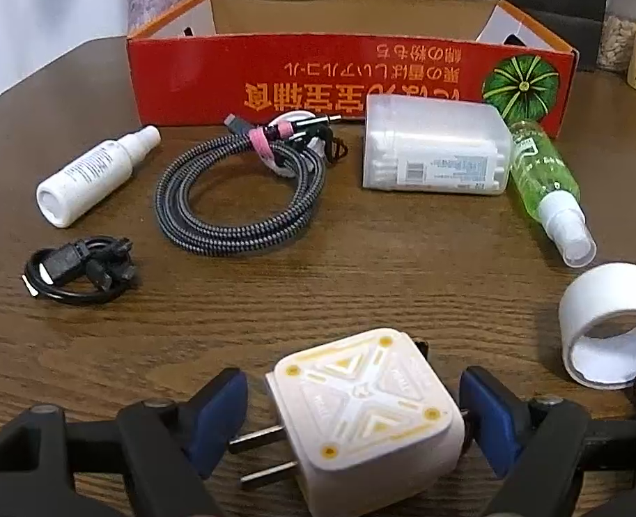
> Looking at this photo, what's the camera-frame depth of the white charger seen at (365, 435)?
11.7 cm.
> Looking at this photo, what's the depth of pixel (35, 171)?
33.7 cm.
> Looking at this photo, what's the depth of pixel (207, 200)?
29.4 cm.
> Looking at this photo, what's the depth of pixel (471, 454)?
16.2 cm.
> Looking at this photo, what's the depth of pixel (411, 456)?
11.6 cm.
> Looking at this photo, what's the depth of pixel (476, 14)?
51.2 cm.
